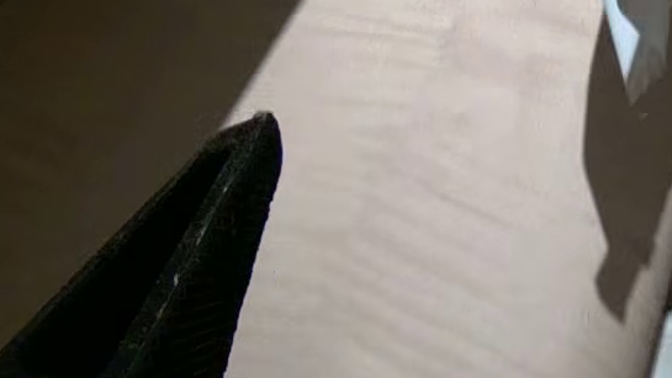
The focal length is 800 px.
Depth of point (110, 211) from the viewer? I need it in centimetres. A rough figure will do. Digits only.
37
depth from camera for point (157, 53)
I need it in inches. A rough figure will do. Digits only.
16
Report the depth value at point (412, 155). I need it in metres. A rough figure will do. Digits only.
0.35
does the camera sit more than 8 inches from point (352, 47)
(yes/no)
yes
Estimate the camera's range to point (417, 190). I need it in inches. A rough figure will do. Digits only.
14
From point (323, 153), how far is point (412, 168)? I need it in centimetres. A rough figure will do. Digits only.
4
